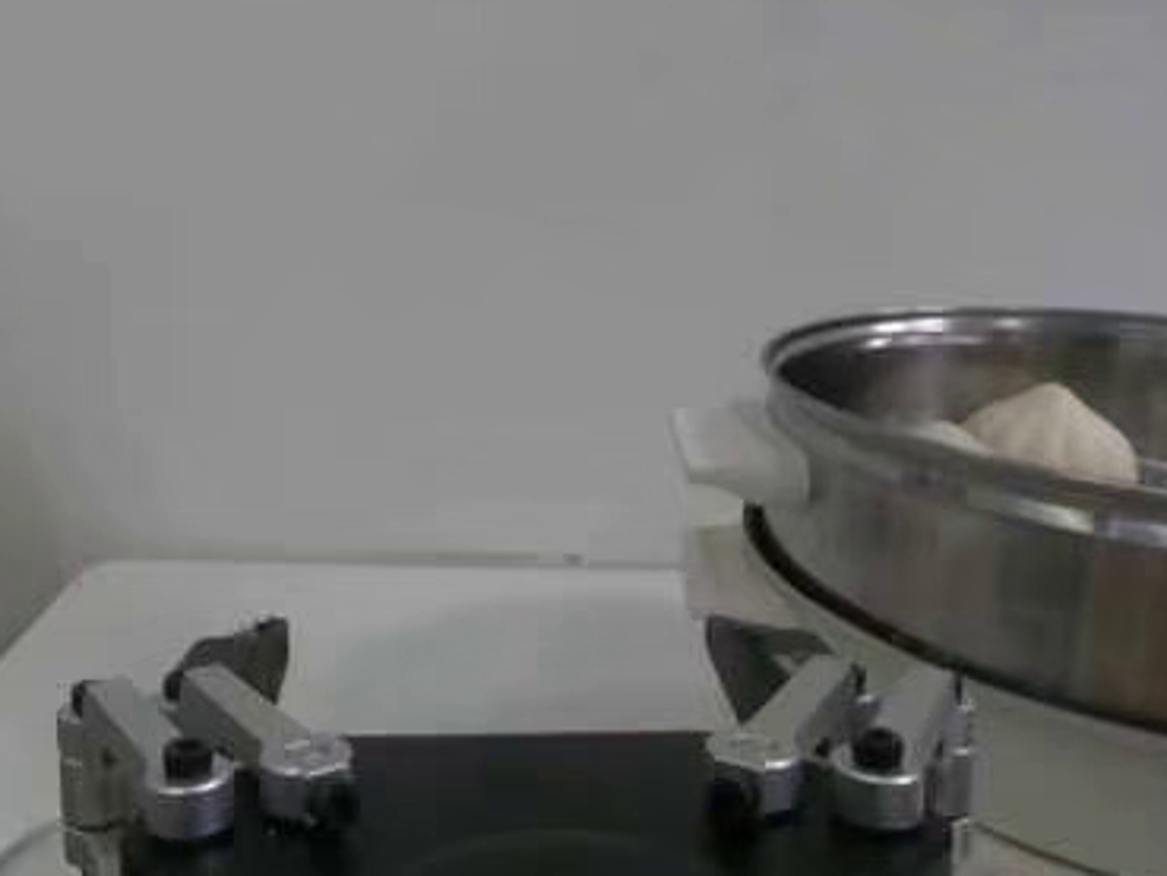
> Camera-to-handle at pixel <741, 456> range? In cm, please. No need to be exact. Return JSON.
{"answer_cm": 39}
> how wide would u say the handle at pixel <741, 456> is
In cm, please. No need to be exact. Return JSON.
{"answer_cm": 4}
